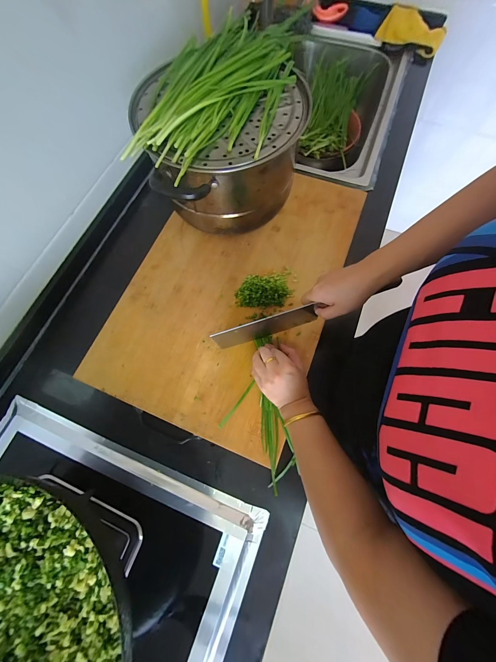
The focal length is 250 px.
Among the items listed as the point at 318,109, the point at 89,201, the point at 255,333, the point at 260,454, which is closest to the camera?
the point at 260,454

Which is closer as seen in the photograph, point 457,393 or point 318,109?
point 457,393

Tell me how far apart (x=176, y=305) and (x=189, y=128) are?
11.19 inches

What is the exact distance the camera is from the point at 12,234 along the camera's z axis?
2.038 feet

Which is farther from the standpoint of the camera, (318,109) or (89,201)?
(318,109)

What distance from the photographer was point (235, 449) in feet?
1.324

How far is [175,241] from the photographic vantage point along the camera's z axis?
0.527 meters

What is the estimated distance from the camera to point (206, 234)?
0.524 meters

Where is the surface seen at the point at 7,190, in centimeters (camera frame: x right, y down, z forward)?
(-58.2, -33.9, 59.8)

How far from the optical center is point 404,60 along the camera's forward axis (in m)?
0.700

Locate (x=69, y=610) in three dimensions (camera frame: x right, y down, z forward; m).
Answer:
(-0.207, 0.324, 0.287)

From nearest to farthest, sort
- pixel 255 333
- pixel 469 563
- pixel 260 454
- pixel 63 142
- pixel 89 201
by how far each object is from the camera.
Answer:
1. pixel 469 563
2. pixel 260 454
3. pixel 255 333
4. pixel 89 201
5. pixel 63 142

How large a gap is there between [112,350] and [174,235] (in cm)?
26.5

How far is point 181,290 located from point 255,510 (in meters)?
0.407

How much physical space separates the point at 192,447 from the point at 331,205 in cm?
56.2

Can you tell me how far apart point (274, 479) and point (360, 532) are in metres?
0.183

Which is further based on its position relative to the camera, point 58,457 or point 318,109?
point 318,109

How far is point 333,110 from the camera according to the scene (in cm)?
80.9

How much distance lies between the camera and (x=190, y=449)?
1.354 ft

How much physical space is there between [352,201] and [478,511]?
58.0 cm

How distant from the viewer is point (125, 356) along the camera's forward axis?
457 mm

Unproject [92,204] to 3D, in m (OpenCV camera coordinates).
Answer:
(-0.327, -0.265, 0.522)

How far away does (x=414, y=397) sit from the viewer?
0.174 m
